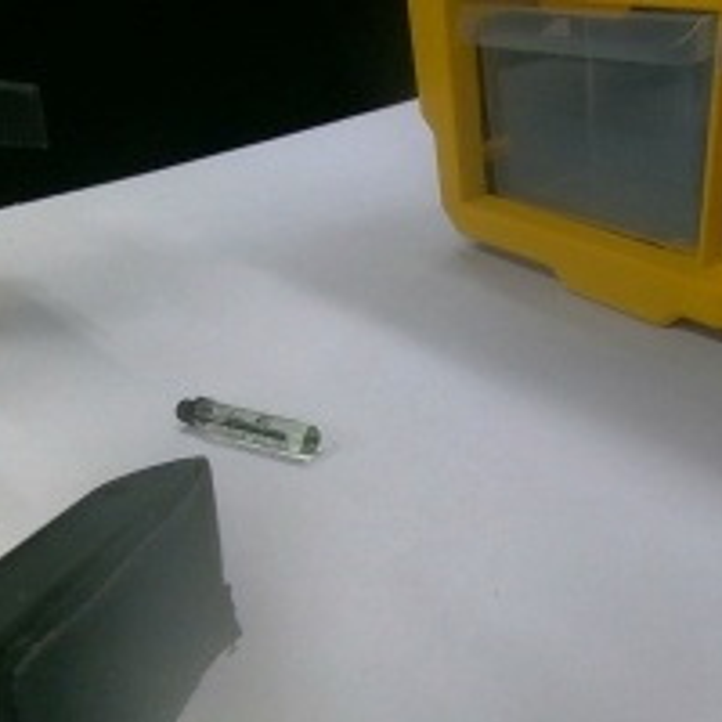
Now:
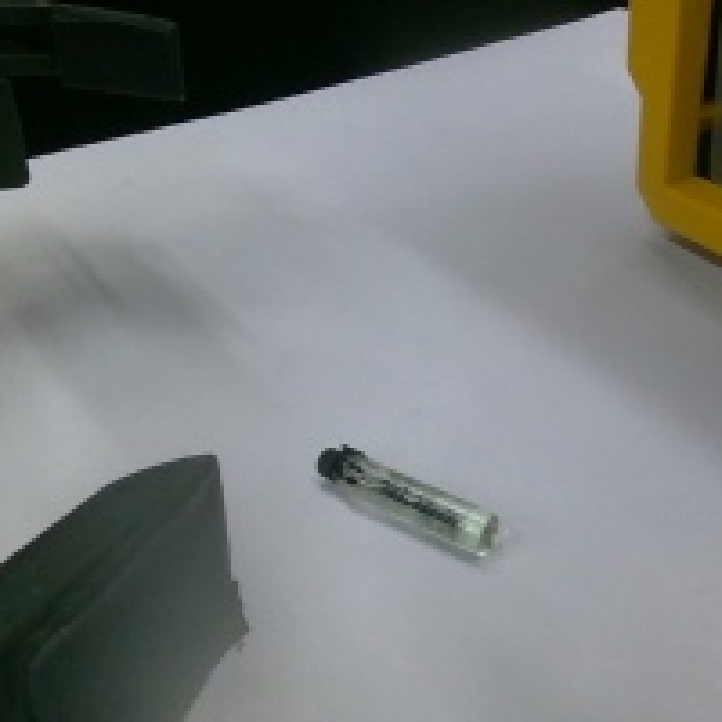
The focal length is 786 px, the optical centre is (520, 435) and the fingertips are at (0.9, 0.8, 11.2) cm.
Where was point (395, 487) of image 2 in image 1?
[235, 418]
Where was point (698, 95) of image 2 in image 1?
[478, 134]
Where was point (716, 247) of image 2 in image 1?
[505, 245]
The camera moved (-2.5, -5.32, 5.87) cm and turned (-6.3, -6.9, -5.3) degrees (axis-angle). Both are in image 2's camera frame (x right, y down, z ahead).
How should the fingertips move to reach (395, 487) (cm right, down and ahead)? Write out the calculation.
In image 1: (235, 418)
Lens distortion: small
Without the rotation = (235, 418) rotated by (6.3, 6.9, 5.3) degrees = (342, 312)
Parallax in y = 312 - 487 = -175 px
Pixels from centre = 312 - 435 = -123 px
Depth = (focal length * move down - pixels from centre * move ahead) / parallax = (786 * (-5.32) - (-123) * 5.87) / (-175) = (-4181.52 - (-722.01)) / (-175) = -3459.51 / (-175) = 19.8 cm
Right of the camera = (x - centre x) * depth / focal length = (395 - 520) * 19.8 / 786 = -3.1 cm
Down from the camera = (y - centre y) * depth / focal length = (487 - 435) * 19.8 / 786 = 1.3 cm
From the fingertips = (right, down, depth) - fingertips = (-3.1, 1.3, 19.8) - (0.9, 0.8, 11.2) = (-4.0, 0.5, 8.6) cm
Is that point where the fingertips would close? no
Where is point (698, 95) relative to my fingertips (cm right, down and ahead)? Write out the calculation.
In image 1: (478, 134)
Lens distortion: small
Without the rotation = (478, 134) rotated by (6.3, 6.9, 5.3) degrees = (607, 31)
Parallax in x = 607 - 698 = -91 px
Pixels from centre = 607 - 520 = 87 px
Depth = (focal length * move right - pixels from centre * move ahead) / parallax = (786 * (-2.5) - 87 * 5.87) / (-91) = (-1965 - 510.69) / (-91) = -2475.69 / (-91) = 27.2 cm
Right of the camera = (x - centre x) * depth / focal length = (698 - 520) * 27.2 / 786 = 6.2 cm
Down from the camera = (y - centre y) * depth / focal length = (95 - 435) * 27.2 / 786 = -11.8 cm
From the fingertips = (right, down, depth) - fingertips = (6.2, -11.8, 27.2) - (0.9, 0.8, 11.2) = (5.3, -12.6, 16.0) cm
Is that point where the fingertips would close? no
